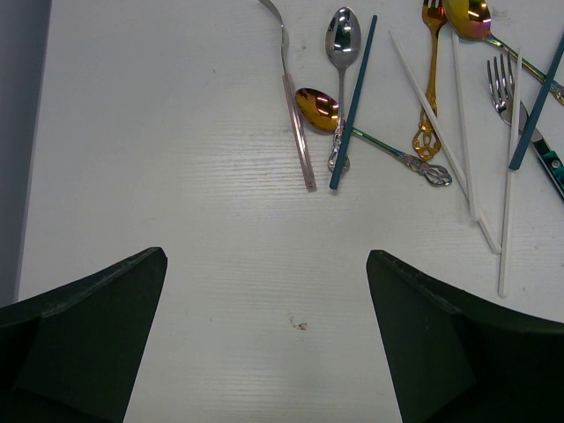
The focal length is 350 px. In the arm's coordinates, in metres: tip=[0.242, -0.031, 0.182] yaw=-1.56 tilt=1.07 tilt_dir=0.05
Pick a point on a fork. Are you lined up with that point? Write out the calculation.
Fork: pixel (502, 87)
Spot straight below the gripper: (287, 269)
Error right in the image ≈ 0.203 m
Error up in the image ≈ 0.169 m
Image right, in the arm's axes = (cos(yaw), sin(yaw)) = (cos(-1.56), sin(-1.56)) = (0.011, -1.000)
Image up, in the arm's axes = (-sin(yaw), cos(yaw)) = (1.000, 0.011)
Move = error right × image right + error up × image up = 0.203 × (0.011, -1.000) + 0.169 × (1.000, 0.011) = (0.171, -0.201) m
Goal = tip + move = (0.242, -0.031) + (0.171, -0.201) = (0.413, -0.232) m
Length of the move = √(0.171² + (-0.201)²) = 0.264 m
Lined up (within 0.02 m)? 0.264 ≥ 0.02, so no
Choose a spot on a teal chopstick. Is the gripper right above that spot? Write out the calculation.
Teal chopstick: pixel (339, 165)
Spot straight below the gripper: (287, 269)
Error right in the image ≈ 0.048 m
Error up in the image ≈ 0.093 m
Image right, in the arm's axes = (cos(yaw), sin(yaw)) = (cos(-1.56), sin(-1.56)) = (0.011, -1.000)
Image up, in the arm's axes = (-sin(yaw), cos(yaw)) = (1.000, 0.011)
Move = error right × image right + error up × image up = 0.048 × (0.011, -1.000) + 0.093 × (1.000, 0.011) = (0.094, -0.047) m
Goal = tip + move = (0.242, -0.031) + (0.094, -0.047) = (0.336, -0.078) m
Length of the move = √(0.094² + (-0.047)²) = 0.105 m
Lined up (within 0.02 m)? 0.105 ≥ 0.02, so no
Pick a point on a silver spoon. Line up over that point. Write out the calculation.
Silver spoon: pixel (344, 31)
Spot straight below the gripper: (287, 269)
Error right in the image ≈ 0.055 m
Error up in the image ≈ 0.223 m
Image right, in the arm's axes = (cos(yaw), sin(yaw)) = (cos(-1.56), sin(-1.56)) = (0.011, -1.000)
Image up, in the arm's axes = (-sin(yaw), cos(yaw)) = (1.000, 0.011)
Move = error right × image right + error up × image up = 0.055 × (0.011, -1.000) + 0.223 × (1.000, 0.011) = (0.224, -0.053) m
Goal = tip + move = (0.242, -0.031) + (0.224, -0.053) = (0.466, -0.084) m
Length of the move = √(0.224² + (-0.053)²) = 0.230 m
Already lined up (within 0.02 m)? 0.230 ≥ 0.02, so no
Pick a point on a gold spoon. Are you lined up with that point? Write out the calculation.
Gold spoon: pixel (469, 17)
Spot straight below the gripper: (287, 269)
Error right in the image ≈ 0.170 m
Error up in the image ≈ 0.230 m
Image right, in the arm's axes = (cos(yaw), sin(yaw)) = (cos(-1.56), sin(-1.56)) = (0.011, -1.000)
Image up, in the arm's axes = (-sin(yaw), cos(yaw)) = (1.000, 0.011)
Move = error right × image right + error up × image up = 0.170 × (0.011, -1.000) + 0.230 × (1.000, 0.011) = (0.232, -0.167) m
Goal = tip + move = (0.242, -0.031) + (0.232, -0.167) = (0.474, -0.198) m
Length of the move = √(0.232² + (-0.167)²) = 0.286 m
Lined up (within 0.02 m)? 0.286 ≥ 0.02, so no
